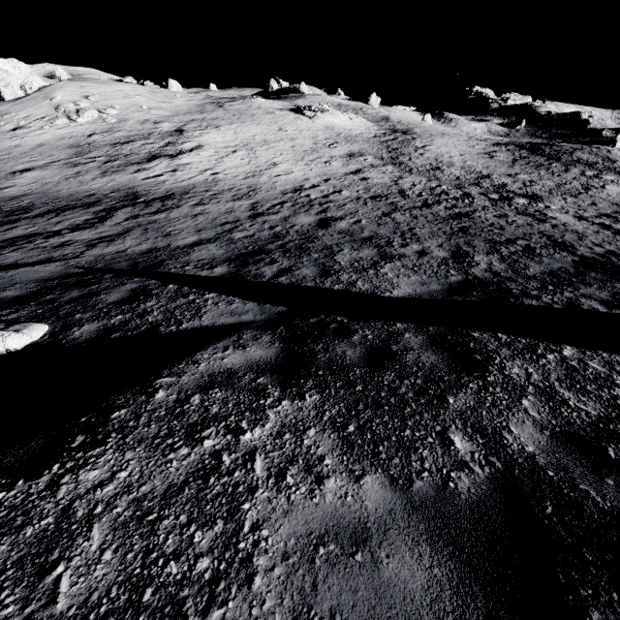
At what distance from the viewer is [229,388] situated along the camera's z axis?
3.17 meters

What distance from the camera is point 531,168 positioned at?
2567 centimetres

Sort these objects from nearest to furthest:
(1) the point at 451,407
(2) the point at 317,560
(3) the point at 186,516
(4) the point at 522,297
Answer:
(2) the point at 317,560, (3) the point at 186,516, (1) the point at 451,407, (4) the point at 522,297

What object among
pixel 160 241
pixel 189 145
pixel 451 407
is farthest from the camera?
pixel 189 145

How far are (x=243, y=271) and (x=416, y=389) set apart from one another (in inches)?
217

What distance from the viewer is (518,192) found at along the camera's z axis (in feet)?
63.5

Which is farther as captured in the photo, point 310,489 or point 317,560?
point 310,489

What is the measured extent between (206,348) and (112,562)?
2659 mm

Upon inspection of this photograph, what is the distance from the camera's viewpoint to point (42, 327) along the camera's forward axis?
15.6 ft

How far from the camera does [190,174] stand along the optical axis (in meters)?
19.2

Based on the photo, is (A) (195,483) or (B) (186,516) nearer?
(B) (186,516)

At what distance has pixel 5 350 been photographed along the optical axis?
4207mm

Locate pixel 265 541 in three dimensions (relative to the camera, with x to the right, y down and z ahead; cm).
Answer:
(-25, 129, 173)

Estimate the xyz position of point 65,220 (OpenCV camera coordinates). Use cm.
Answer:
(-1002, -367, 1270)

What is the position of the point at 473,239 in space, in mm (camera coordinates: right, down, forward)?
(5389, -2319, 10234)

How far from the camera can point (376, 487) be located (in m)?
2.15

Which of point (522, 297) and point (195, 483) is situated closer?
point (195, 483)

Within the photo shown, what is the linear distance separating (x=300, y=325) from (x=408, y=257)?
486cm

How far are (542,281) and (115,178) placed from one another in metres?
21.0

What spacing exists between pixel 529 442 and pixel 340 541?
1855 mm

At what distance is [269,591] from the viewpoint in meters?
1.49

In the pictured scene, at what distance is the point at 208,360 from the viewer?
3711 mm

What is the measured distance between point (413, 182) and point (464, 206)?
226 inches
